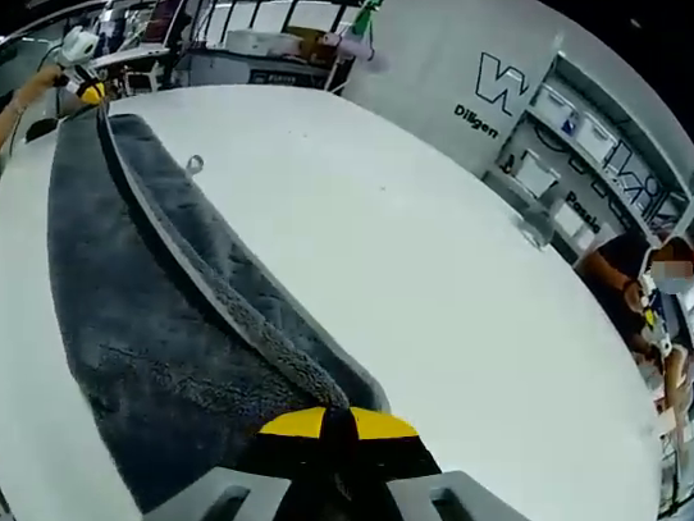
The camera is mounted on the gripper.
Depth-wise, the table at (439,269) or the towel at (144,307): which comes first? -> towel
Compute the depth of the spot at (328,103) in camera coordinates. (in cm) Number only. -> 80.4
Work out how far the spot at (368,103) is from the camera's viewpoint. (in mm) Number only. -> 2314
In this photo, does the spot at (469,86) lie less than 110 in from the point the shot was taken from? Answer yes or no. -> Yes.
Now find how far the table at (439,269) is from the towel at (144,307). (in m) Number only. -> 0.316
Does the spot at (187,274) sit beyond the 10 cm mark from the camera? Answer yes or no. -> Yes.
